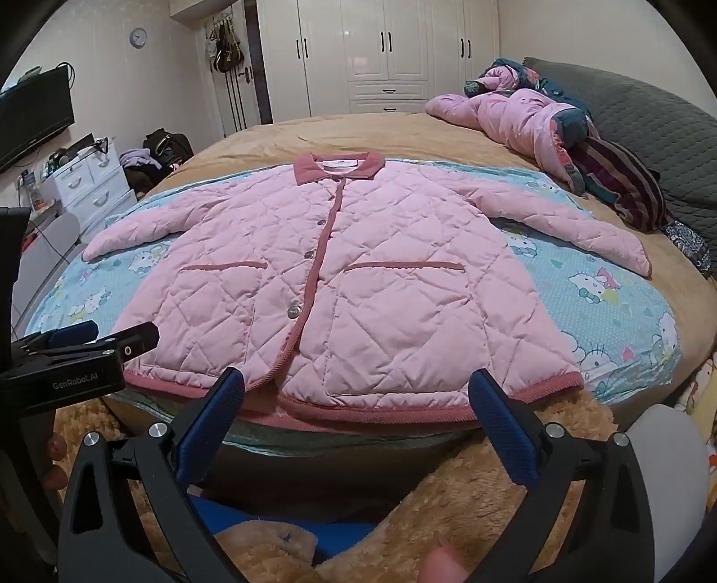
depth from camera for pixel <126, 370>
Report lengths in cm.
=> Close to 20.7 cm.
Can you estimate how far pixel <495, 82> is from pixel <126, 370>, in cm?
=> I get 184.9 cm.
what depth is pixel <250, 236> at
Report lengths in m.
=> Around 0.373 m.
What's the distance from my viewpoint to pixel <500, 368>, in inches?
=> 8.0 in.
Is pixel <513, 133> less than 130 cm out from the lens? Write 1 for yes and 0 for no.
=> 1
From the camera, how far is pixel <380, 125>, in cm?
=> Its depth is about 119.7 cm.
